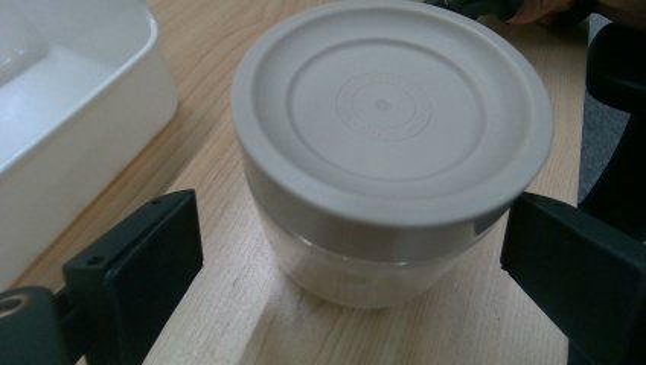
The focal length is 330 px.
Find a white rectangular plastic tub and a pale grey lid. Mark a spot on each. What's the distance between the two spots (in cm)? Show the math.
White rectangular plastic tub: pixel (89, 126), depth: about 13.3 cm
Pale grey lid: pixel (393, 117), depth: about 8.4 cm
Offset in the image plane: about 11.3 cm
Depth offset = 13.3 - 8.4 = 4.9 cm
Distance = sqrt(offset in the image plane^2 + depth offset^2) = sqrt(11.3^2 + 4.9^2) = 12.3 cm
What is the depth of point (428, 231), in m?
0.07
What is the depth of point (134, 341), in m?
0.06
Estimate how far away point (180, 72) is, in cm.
21.6
